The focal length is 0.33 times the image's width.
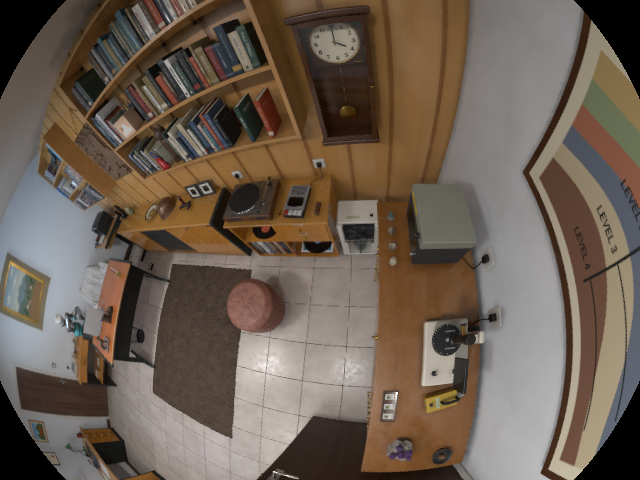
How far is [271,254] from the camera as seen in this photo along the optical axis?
6.975 feet

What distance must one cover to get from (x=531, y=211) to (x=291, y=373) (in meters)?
2.00

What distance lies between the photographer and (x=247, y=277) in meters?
2.14

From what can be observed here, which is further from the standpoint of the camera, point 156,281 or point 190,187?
point 156,281

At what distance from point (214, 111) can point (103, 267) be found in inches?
129.90

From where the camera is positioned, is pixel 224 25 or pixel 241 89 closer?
pixel 224 25

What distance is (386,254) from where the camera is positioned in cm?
101.4

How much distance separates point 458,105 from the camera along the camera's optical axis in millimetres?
848

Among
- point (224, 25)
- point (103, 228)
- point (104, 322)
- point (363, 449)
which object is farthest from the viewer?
point (103, 228)

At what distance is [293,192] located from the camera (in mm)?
1498

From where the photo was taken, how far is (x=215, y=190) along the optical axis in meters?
1.80

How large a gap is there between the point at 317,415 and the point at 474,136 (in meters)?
2.30

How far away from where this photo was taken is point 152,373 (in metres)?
1.80

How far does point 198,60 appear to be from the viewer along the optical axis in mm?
573

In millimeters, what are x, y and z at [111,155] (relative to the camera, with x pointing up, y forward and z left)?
(804, 1179, 1985)

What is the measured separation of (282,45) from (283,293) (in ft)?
6.38

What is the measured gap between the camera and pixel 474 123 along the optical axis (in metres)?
0.73

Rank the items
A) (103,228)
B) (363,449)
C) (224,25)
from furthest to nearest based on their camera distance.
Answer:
(103,228) → (363,449) → (224,25)

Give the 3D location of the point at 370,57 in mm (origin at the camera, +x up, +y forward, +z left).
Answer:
(764, 630, -211)

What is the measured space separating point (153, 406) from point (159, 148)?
318.6 centimetres

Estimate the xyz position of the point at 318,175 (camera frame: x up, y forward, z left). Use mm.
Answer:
(504, 1594, 12)

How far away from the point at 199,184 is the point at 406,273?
1828mm

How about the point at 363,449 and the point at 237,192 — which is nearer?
the point at 363,449
